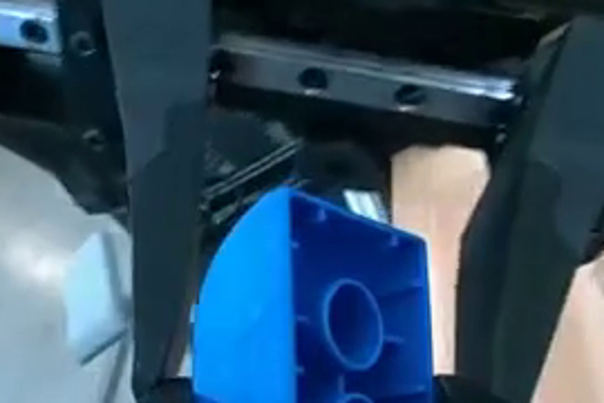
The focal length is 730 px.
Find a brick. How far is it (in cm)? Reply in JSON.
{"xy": [318, 395], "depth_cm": 9.5}
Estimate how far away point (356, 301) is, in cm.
10.2
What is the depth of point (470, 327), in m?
0.13
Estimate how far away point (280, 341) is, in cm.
9.1
